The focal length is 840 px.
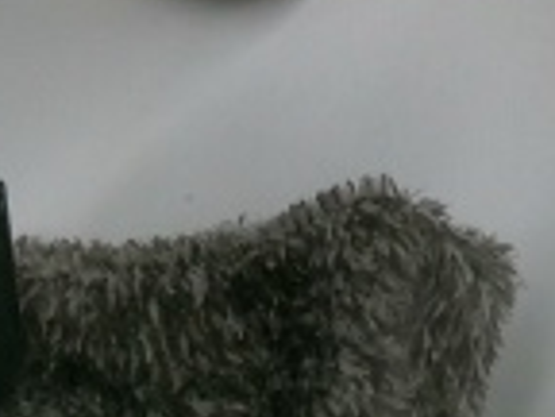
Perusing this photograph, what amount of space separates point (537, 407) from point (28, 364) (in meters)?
0.097

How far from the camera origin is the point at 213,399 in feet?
0.450

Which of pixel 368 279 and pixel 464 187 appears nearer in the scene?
pixel 368 279

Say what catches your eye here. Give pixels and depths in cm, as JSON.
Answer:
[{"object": "cloth", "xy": [260, 407], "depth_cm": 13.4}]

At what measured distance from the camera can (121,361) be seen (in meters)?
0.137

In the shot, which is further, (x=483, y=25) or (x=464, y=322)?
(x=483, y=25)

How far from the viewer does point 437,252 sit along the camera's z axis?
0.447 ft

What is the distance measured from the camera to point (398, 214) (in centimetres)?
13.3

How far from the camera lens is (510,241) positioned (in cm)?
18.2

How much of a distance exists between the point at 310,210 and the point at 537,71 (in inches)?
3.71

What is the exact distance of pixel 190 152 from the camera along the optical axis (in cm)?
19.5

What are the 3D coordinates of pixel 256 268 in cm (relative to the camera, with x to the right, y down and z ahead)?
(-0.3, 0.9, 13.7)

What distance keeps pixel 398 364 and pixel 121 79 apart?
0.112 meters

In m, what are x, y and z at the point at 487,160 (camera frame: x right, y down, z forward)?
(0.049, -0.011, 0.191)

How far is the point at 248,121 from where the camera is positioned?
0.198 meters

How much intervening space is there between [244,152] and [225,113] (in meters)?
0.012

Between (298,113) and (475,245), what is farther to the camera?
(298,113)

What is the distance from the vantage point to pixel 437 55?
204mm
